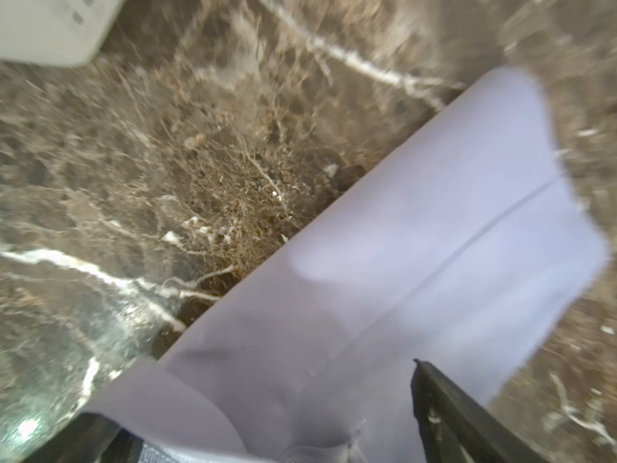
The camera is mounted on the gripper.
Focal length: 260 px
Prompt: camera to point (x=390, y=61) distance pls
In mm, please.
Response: 161

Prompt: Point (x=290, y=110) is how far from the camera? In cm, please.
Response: 15

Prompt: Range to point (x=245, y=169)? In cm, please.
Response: 15

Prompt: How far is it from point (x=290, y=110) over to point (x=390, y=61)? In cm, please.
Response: 7

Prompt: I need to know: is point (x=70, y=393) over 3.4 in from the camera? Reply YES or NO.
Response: YES

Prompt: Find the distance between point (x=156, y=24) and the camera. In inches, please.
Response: 5

